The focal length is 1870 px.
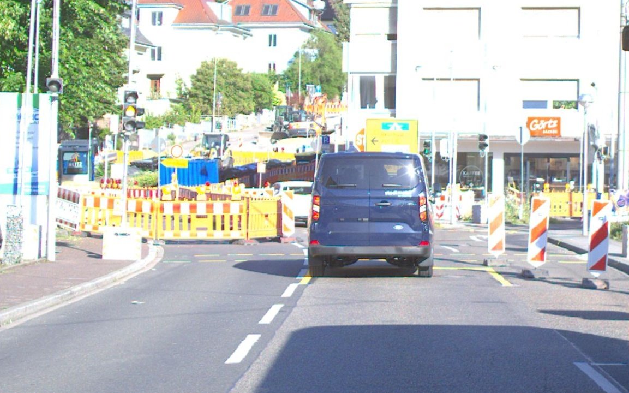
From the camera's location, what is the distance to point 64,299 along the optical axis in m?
24.0

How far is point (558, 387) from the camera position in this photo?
14.1 metres

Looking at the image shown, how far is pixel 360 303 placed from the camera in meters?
23.3

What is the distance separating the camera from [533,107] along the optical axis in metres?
78.4

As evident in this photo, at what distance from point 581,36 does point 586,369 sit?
6378cm

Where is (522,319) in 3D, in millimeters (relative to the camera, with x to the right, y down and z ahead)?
(2299, 1350, 20614)

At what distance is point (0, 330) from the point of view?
65.6ft

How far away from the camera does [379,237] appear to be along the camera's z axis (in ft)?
93.4

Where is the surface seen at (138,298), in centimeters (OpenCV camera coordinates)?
(-230, 133, 2453)

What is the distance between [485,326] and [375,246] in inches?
345

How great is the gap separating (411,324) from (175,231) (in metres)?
25.2

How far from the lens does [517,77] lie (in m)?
78.5

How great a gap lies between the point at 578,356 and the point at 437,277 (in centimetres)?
1235

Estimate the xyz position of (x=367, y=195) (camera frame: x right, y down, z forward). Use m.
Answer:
(0.82, -0.01, 28.50)

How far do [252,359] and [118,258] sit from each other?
17937 mm

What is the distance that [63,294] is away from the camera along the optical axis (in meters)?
24.6

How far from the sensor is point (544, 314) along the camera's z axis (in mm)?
21444
